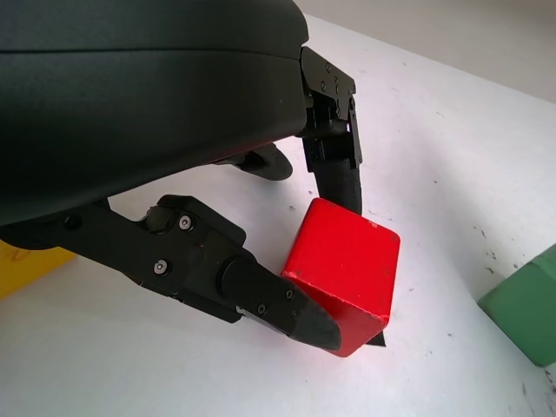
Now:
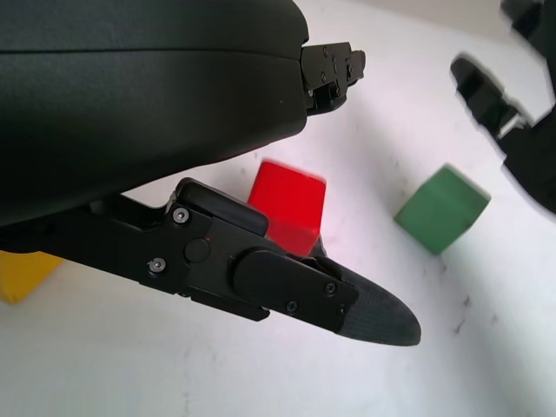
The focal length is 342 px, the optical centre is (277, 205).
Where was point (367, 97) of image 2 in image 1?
[448, 154]
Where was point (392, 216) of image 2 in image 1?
[475, 299]
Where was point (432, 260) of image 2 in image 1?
[533, 373]
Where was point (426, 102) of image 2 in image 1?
[516, 171]
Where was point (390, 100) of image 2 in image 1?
[474, 161]
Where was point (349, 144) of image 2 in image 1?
[424, 200]
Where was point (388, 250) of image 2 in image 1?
[471, 345]
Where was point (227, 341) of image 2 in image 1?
out of view
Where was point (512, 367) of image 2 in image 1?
out of view
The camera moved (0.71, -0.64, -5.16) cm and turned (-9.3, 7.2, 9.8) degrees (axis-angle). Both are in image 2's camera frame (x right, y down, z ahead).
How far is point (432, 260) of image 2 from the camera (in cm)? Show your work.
Same point in image 1: (533, 373)
Lens distortion: small
With the camera's turn undone = (533, 373) rotated by (9.3, -7.2, -9.8) degrees = (478, 263)
Shift in x = 478 - 432 = 46 px
Pixels from centre = 478 - 277 = 201 px
Depth = (focal length × move right - pixels from centre × move ahead) / shift = (342 × 0.71 - 201 × (-5.16)) / 46 = (242.82 - (-1037.16)) / 46 = 1279.98 / 46 = 27.8 cm
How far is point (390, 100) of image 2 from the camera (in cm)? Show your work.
Same point in image 1: (474, 161)
Lens distortion: small
With the camera's turn undone = (474, 161) rotated by (9.3, -7.2, -9.8) degrees = (413, 78)
Shift in x = 413 - 390 = 23 px
Pixels from centre = 413 - 277 = 136 px
Depth = (focal length × move right - pixels from centre × move ahead) / shift = (342 × 0.71 - 136 × (-5.16)) / 23 = (242.82 - (-701.76)) / 23 = 944.58 / 23 = 41.1 cm
